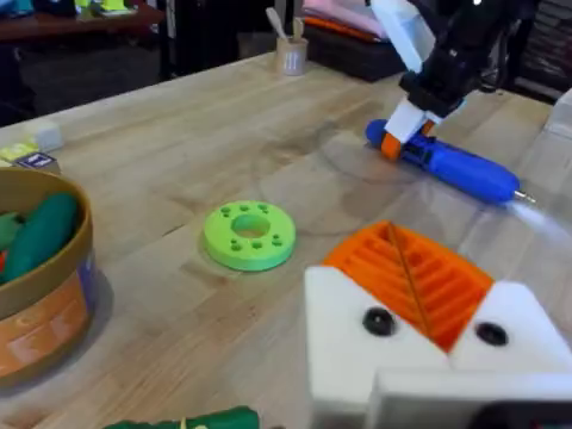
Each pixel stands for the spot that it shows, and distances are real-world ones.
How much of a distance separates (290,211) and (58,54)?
354.3 cm

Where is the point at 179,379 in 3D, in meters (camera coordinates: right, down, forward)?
(-0.076, 0.118, 0.308)

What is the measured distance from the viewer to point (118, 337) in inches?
12.99

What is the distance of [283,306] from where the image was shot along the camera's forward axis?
370 millimetres

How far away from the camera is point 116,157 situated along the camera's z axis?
53.5cm

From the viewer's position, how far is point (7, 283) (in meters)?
0.235

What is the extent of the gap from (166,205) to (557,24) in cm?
184.0

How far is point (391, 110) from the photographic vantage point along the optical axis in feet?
2.480

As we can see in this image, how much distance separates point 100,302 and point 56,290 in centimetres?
9.9

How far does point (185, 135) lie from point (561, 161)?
0.559 metres

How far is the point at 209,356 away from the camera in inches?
12.77

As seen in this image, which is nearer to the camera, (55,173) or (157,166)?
(55,173)

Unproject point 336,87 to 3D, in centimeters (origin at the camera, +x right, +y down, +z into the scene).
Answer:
(9.4, -23.6, 81.1)

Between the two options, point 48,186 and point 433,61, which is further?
point 433,61

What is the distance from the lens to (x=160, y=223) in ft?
1.452

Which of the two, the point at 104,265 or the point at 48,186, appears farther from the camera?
the point at 104,265

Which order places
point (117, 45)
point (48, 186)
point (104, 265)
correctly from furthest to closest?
1. point (117, 45)
2. point (104, 265)
3. point (48, 186)

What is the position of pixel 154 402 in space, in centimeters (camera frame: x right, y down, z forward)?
(-8.9, 12.7, 29.2)

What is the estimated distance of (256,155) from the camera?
57.5 cm

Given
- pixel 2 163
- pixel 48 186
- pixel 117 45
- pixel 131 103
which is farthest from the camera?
pixel 117 45

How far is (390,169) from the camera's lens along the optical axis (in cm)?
58.1

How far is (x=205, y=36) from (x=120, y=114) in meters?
1.963

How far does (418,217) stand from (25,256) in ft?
1.288
